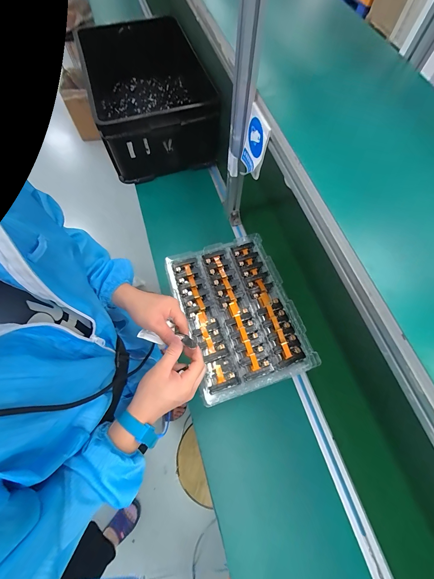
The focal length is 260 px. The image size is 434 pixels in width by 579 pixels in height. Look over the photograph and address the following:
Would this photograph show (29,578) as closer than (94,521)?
Yes

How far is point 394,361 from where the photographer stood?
1.261ft

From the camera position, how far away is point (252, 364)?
1.949 ft

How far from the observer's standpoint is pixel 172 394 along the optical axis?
0.406 metres

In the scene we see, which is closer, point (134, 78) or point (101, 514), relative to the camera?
point (134, 78)

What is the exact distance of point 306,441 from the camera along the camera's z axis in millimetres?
680

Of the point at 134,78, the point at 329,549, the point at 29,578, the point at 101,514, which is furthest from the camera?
the point at 101,514

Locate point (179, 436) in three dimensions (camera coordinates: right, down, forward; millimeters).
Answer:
(-213, 826, 1439)

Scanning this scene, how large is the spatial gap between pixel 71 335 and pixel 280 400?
2.011ft

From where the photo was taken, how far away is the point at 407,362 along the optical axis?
1.191ft

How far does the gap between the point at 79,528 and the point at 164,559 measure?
1244 millimetres

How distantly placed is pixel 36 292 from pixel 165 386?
239mm

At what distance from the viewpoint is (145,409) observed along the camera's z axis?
400 millimetres

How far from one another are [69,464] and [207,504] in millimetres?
737

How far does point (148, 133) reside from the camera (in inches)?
32.86

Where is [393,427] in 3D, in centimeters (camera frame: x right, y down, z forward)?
(45.6, 35.5, 65.8)

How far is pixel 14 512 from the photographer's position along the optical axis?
0.231 meters

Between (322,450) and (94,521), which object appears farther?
(94,521)

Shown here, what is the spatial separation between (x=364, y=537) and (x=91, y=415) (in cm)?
70.4

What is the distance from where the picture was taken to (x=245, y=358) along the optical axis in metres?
0.598

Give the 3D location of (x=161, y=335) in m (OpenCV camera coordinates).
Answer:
(-0.101, 0.085, 0.467)

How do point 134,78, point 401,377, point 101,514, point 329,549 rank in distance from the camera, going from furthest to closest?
point 101,514
point 134,78
point 329,549
point 401,377

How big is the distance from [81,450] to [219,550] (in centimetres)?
133.3
